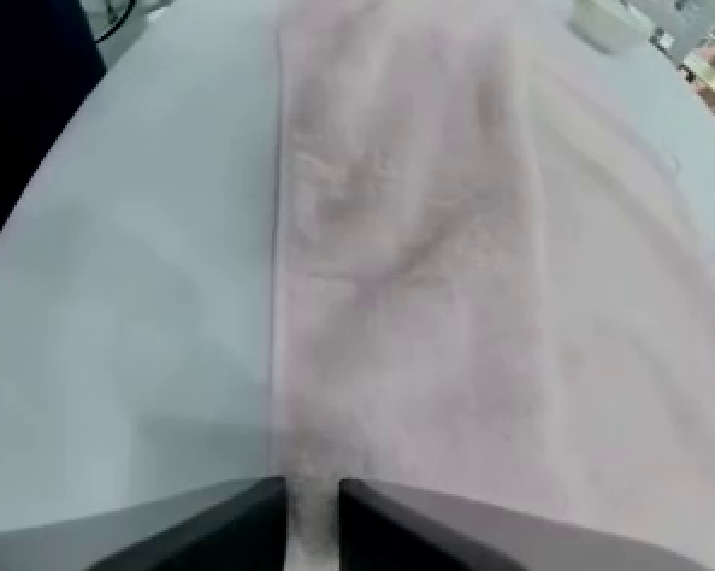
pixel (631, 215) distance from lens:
203 millimeters
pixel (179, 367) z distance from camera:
112 millimeters
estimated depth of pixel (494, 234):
165 millimeters
